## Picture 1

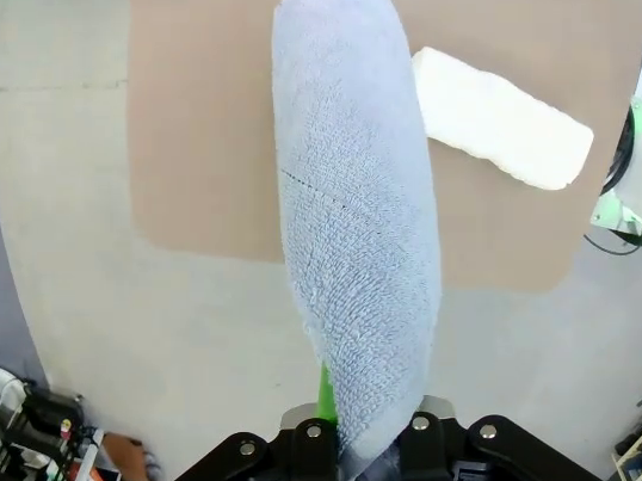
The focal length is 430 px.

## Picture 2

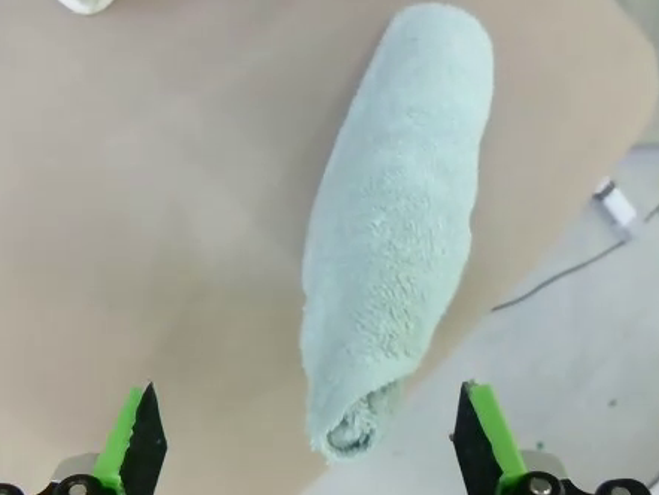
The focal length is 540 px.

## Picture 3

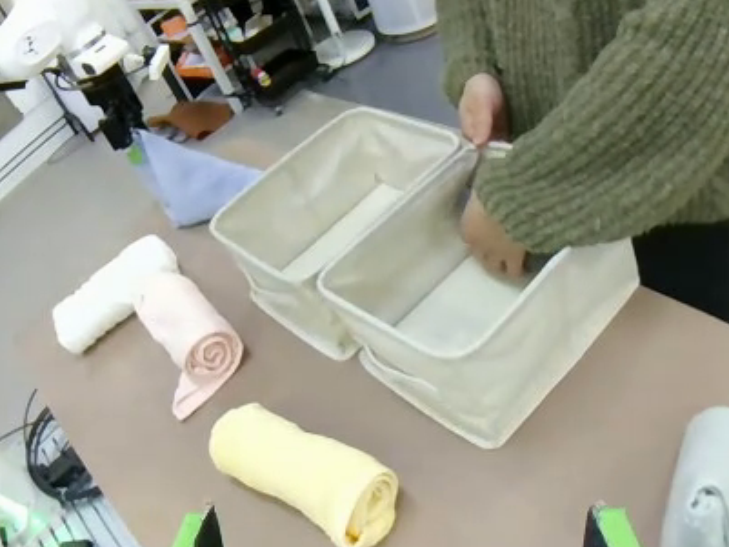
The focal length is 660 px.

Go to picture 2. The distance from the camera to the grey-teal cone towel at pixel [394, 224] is 7.2 inches.
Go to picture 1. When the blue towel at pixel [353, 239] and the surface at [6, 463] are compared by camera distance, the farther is the surface at [6, 463].
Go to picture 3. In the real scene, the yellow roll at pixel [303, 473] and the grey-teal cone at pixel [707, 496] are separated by 14.6 inches, point to point.
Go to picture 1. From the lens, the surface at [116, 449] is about 88.3 inches away.
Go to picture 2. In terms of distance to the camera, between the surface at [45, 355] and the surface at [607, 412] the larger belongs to the surface at [607, 412].
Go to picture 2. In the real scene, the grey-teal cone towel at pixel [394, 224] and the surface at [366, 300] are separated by 1.4 inches, point to point.
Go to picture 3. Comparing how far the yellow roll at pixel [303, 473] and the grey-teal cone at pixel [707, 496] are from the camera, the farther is the yellow roll.
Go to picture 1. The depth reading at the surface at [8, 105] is 49.4 inches.
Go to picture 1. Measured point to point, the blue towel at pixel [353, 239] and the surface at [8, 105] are 66.9 inches apart.
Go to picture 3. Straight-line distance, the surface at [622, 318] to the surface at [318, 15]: 125.7 inches.
